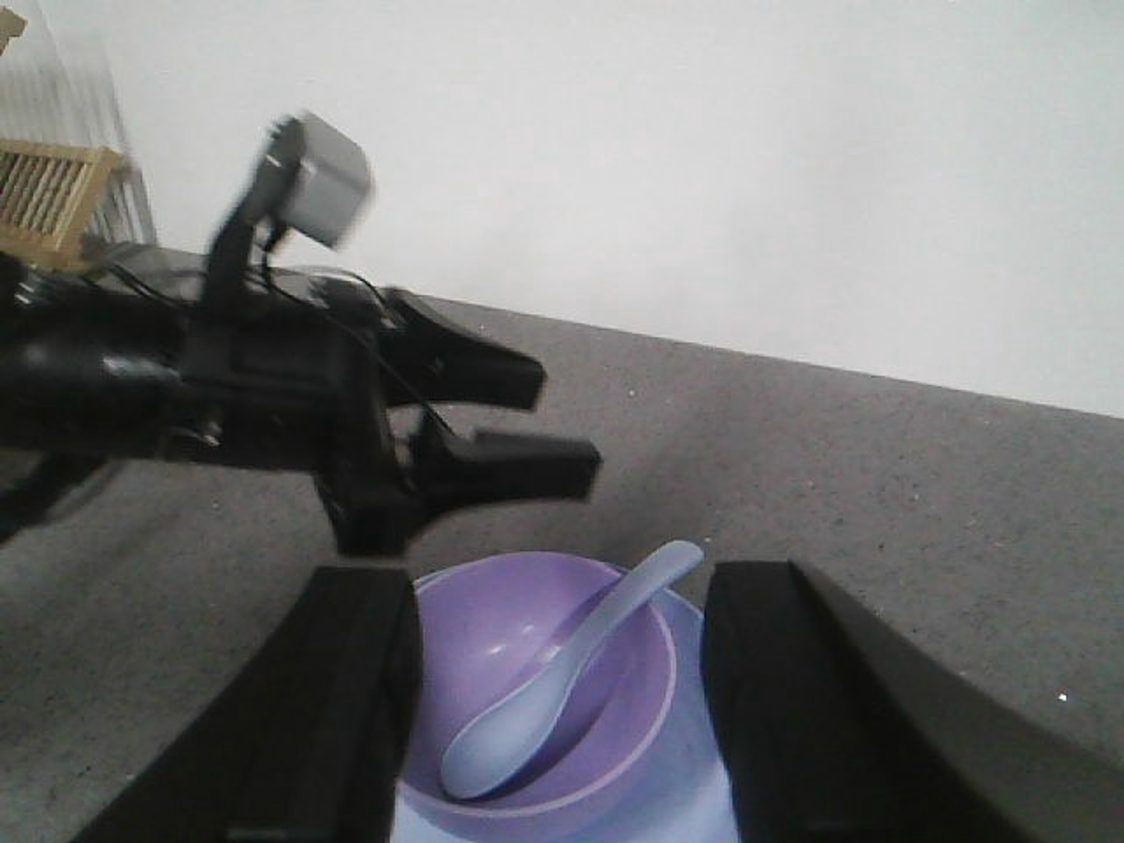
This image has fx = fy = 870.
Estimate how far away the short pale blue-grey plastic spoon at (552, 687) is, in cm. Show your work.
True size ≈ 14.9 cm
Edges: (449, 791), (695, 545)
Size in pixels = √((695 - 449)² + (791 - 545)²) = 348 px
Distance = focal length × true size / size in pixels = 870 × 14.9 / 348 = 37.2 cm
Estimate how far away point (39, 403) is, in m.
0.254
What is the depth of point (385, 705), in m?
0.095
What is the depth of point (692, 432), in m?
0.604
